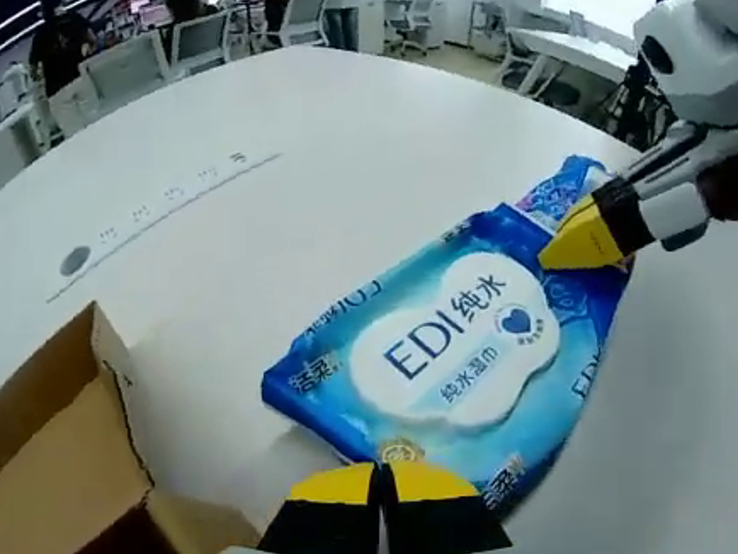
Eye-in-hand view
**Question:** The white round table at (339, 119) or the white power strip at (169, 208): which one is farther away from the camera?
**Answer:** The white round table

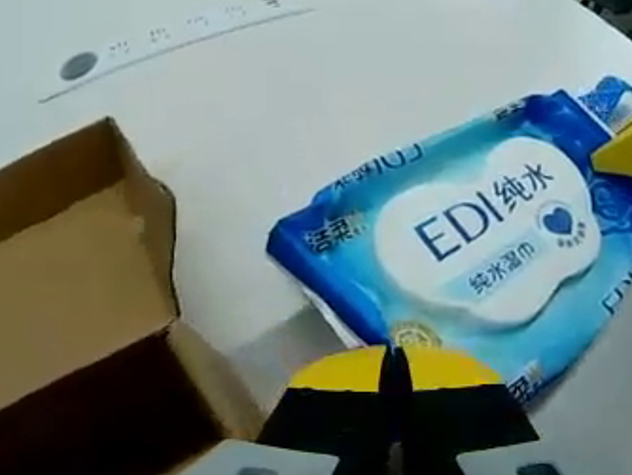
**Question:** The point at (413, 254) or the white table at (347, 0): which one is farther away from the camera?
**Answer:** The white table at (347, 0)

